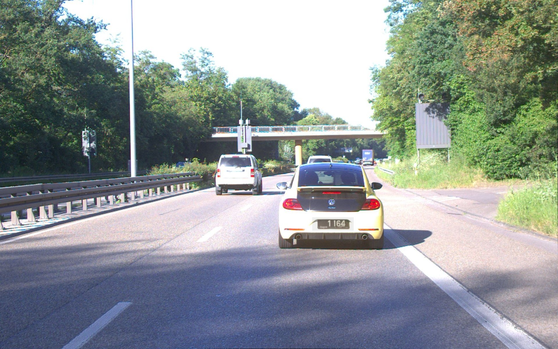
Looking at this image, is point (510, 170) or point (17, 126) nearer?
point (510, 170)

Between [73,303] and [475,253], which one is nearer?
[73,303]

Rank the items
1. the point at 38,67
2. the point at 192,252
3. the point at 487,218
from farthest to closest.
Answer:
the point at 38,67 → the point at 487,218 → the point at 192,252

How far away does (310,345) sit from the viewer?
842 centimetres

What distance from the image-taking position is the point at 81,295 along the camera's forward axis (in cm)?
1137

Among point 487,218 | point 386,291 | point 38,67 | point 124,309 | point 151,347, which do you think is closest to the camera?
point 151,347

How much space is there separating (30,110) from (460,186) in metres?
42.1

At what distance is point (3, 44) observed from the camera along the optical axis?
7103 centimetres

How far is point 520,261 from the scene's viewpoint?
1561 cm

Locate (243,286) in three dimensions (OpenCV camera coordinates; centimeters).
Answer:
(-42, 143, 1247)

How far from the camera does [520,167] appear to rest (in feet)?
143

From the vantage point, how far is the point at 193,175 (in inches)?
2065

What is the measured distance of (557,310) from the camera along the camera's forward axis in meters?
10.4

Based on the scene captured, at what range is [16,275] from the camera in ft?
43.6

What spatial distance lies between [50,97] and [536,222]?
195 feet

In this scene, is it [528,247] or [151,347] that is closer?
[151,347]

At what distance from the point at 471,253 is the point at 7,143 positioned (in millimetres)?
63993

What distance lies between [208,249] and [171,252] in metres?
0.83

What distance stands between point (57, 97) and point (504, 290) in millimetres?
67070

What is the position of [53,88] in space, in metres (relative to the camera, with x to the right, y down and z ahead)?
(-17.41, -6.39, 77.69)

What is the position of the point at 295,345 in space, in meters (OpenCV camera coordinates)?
(0.15, 1.45, 8.36)

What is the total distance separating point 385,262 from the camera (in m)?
15.4

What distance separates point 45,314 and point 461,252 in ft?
28.7
